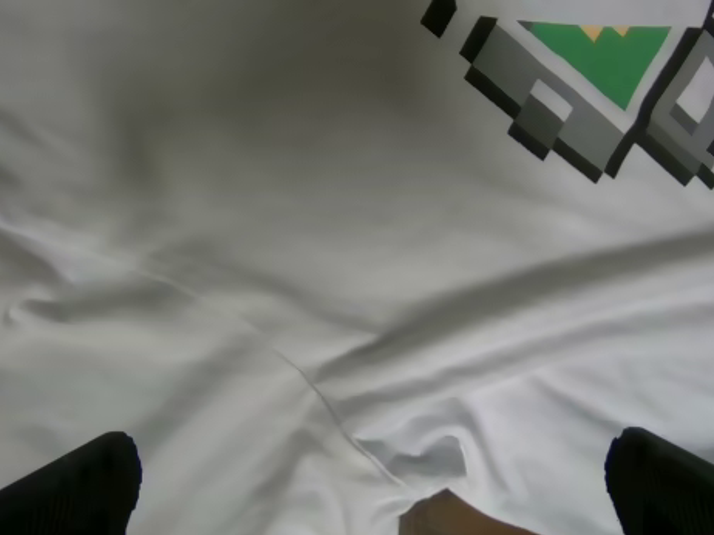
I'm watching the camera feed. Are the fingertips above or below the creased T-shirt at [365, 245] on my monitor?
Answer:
Below
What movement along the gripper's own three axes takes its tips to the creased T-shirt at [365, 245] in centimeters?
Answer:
Left 0.3 centimeters / up 0.1 centimeters / forward 10.3 centimeters
